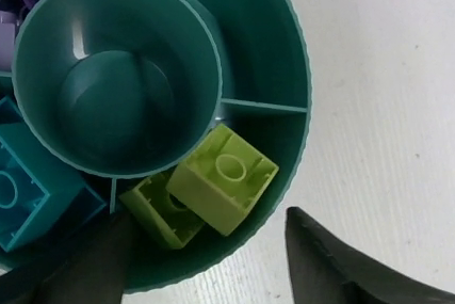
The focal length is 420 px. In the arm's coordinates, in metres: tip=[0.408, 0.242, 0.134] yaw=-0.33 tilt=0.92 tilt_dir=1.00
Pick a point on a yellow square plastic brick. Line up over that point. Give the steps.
Yellow square plastic brick: pixel (226, 175)
Going straight down, the gripper lands at: (195, 214)
Gap right in the image ≈ 0.012 m
Gap up in the image ≈ 0.015 m
Image right, in the arm's axes = (cos(yaw), sin(yaw)) = (cos(-0.33), sin(-0.33)) = (0.946, -0.324)
Image up, in the arm's axes = (-sin(yaw), cos(yaw)) = (0.324, 0.946)
Move = gap right × image right + gap up × image up = 0.012 × (0.946, -0.324) + 0.015 × (0.324, 0.946) = (0.016, 0.010) m
Target = tip + move = (0.408, 0.242) + (0.016, 0.010) = (0.424, 0.252) m
Length of the move = √(0.016² + 0.010²) = 0.019 m
Lined up before moving (within 0.02 m)? 0.019 < 0.02, so yes
